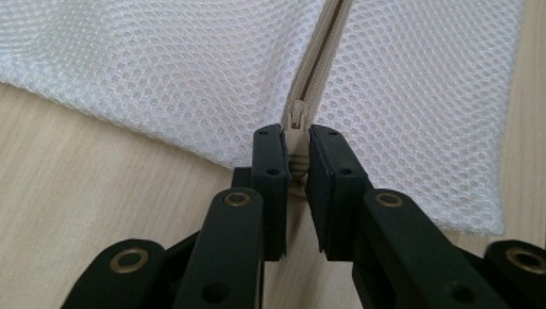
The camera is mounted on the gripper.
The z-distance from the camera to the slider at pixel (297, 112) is 117 mm.
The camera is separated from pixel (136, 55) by 129 mm.
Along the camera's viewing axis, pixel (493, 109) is 136 mm out.
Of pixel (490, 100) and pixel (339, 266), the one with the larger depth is pixel (490, 100).
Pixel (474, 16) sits 150 mm from the camera.
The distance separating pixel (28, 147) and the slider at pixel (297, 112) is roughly 104 mm.
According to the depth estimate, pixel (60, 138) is 121 mm from the camera.
